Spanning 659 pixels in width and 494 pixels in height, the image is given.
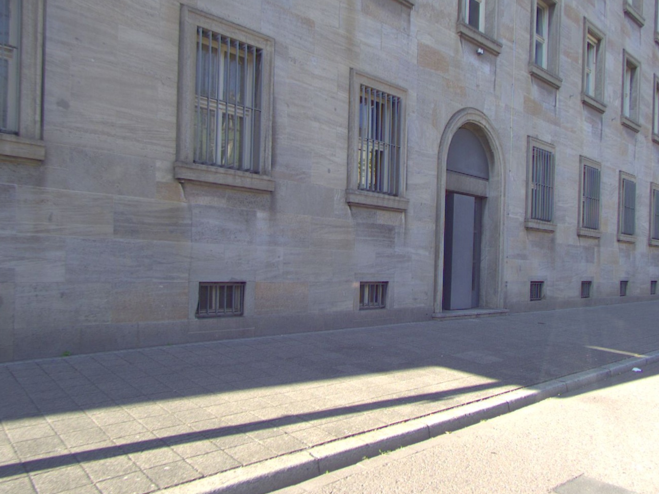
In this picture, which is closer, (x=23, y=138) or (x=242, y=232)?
(x=23, y=138)

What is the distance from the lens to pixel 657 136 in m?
20.7

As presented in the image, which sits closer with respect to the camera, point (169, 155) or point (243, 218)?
point (169, 155)

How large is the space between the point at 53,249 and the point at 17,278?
0.51 m

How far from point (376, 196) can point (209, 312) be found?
13.0ft

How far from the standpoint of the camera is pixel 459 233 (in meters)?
12.2

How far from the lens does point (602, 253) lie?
17.2m

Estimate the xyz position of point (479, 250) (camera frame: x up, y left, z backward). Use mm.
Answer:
(-99, -3842, -13080)

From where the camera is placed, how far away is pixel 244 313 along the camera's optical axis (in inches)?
314

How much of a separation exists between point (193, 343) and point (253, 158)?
3003mm

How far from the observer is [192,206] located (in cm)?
735

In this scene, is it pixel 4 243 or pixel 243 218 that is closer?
pixel 4 243

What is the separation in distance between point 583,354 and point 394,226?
403 centimetres

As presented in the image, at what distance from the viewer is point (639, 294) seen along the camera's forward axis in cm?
1935

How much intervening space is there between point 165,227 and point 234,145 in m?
1.93

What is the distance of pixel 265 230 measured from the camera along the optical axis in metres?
8.20

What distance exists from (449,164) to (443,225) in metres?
1.50

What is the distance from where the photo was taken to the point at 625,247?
1856 centimetres

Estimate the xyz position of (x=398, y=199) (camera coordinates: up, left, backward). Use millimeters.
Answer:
(925, -1381, -10208)

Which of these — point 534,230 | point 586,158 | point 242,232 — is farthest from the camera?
point 586,158

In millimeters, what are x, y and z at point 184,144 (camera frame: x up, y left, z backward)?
(1415, 2068, -7237)

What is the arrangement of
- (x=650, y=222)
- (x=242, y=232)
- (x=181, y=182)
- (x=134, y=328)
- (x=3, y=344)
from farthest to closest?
(x=650, y=222) → (x=242, y=232) → (x=181, y=182) → (x=134, y=328) → (x=3, y=344)

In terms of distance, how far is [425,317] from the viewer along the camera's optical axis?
10.9m
